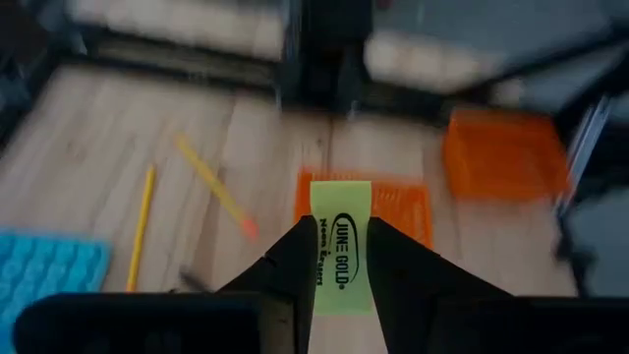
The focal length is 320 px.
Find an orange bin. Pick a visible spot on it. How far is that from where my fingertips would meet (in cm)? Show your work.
Where the fingertips would meet: at (346, 235), depth ≈ 11.0 cm
Orange bin: at (503, 147), depth ≈ 49.3 cm
Ahead = object depth - fingertip depth = 49.3 - 11.0 = 38.3 cm
Right of the fingertips ≈ 28.2 cm
Down from the fingertips ≈ -6.8 cm
Distance = √(ahead² + right² + down²) = √(38.3² + 28.2² + (-6.8)²) = 48.0 cm
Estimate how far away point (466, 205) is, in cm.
44.1
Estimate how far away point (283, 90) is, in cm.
45.8
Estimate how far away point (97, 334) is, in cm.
3.5
